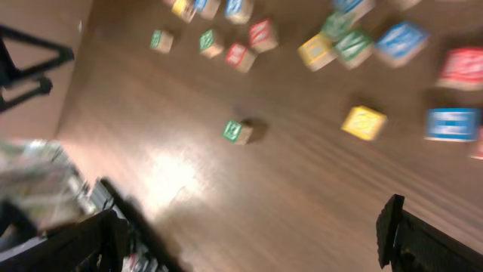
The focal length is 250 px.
For alignment with the red-lettered cube seen at x=264, y=37, the direction of travel is right.
In the photo, the blue-printed cube seen at x=453, y=123 is found to the right of the gripper.
The along-axis distance from the fingertips to the red-lettered cube seen at x=264, y=37 works out to 32.2 cm.
The gripper's remaining advance to be level with the blue-printed cube seen at x=453, y=123 is 14.9 cm.
The side of the gripper that the green-edged block seen at x=356, y=41 is on is the right.
